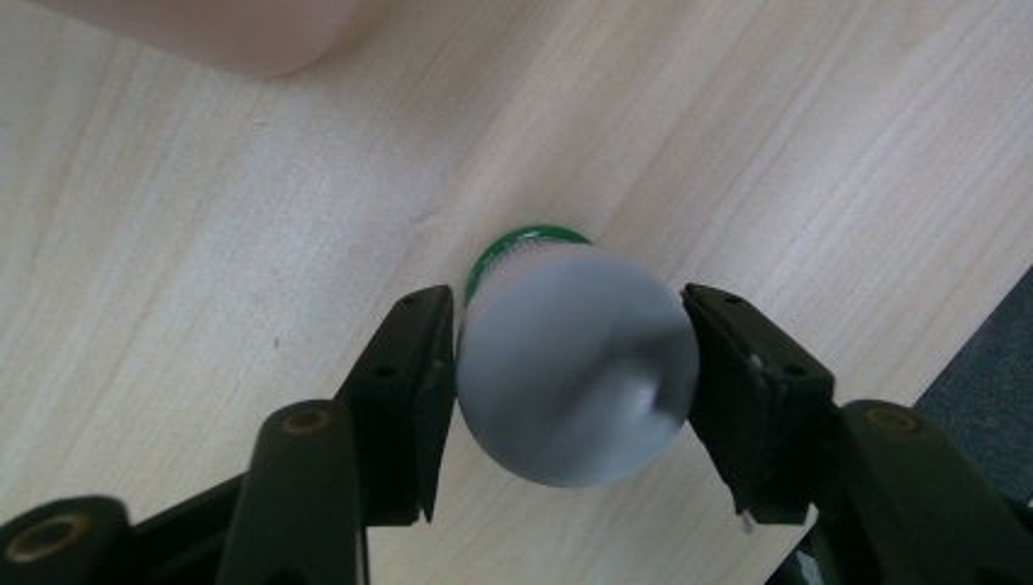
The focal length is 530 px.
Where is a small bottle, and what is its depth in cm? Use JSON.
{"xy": [578, 349], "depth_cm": 8.6}
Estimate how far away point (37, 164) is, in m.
0.119
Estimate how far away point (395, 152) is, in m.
0.126
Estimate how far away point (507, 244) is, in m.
0.133
